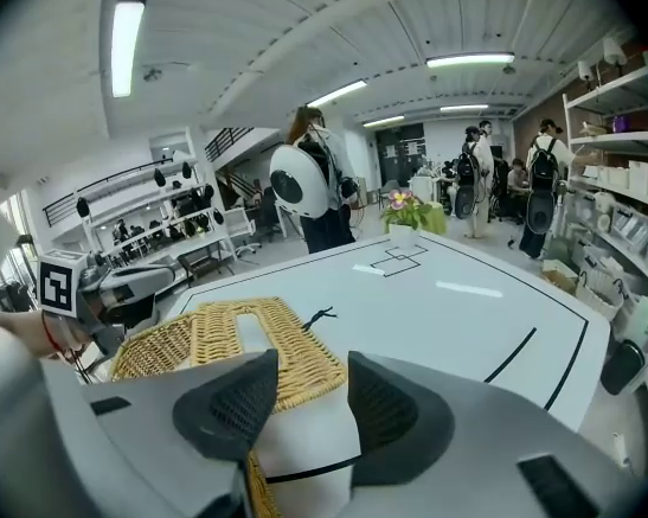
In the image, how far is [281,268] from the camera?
48.3 centimetres

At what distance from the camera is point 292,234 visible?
13.149ft

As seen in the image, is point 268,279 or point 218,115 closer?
point 268,279

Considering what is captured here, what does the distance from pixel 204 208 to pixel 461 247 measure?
3390 millimetres

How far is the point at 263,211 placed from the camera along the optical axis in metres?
3.846

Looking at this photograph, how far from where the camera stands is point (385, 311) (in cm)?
28.2

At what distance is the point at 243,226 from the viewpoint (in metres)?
3.069

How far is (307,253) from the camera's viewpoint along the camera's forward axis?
2.815m

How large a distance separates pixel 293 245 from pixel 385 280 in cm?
298.3

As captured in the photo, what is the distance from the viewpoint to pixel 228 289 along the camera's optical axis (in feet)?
1.411

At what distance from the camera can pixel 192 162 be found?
236.7 cm

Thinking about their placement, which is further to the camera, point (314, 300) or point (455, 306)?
point (314, 300)

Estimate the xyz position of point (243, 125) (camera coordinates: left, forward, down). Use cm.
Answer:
(181.2, 335.7, -311.9)

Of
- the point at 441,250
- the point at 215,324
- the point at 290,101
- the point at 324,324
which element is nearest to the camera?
the point at 215,324

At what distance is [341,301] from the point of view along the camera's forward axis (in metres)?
0.324

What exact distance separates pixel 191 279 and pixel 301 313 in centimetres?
302.7

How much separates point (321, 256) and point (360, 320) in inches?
10.42

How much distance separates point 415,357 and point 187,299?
546mm

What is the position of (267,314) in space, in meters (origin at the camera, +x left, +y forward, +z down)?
(0.075, 0.223, 0.074)

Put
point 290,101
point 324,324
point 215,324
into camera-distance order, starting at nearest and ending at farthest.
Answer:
1. point 215,324
2. point 324,324
3. point 290,101

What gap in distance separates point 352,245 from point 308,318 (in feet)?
0.979

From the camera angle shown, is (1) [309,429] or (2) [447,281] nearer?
(1) [309,429]

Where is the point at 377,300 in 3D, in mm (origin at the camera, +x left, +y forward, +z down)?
(-95, 308, 73)
